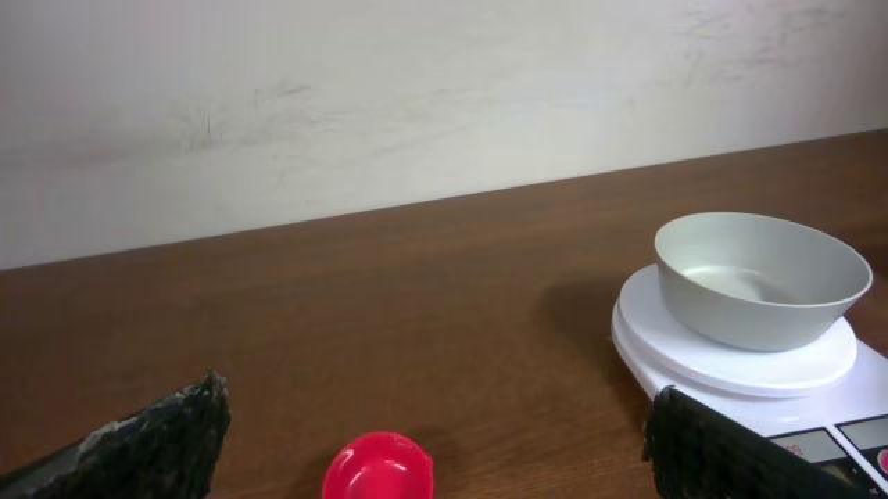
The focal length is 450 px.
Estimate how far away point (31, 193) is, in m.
0.53
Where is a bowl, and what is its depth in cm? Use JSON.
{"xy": [763, 279], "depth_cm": 33.3}
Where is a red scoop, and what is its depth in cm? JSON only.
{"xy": [380, 469], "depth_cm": 25.7}
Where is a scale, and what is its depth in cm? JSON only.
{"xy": [802, 394], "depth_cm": 26.5}
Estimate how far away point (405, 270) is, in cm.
48.0
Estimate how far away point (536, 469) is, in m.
0.27
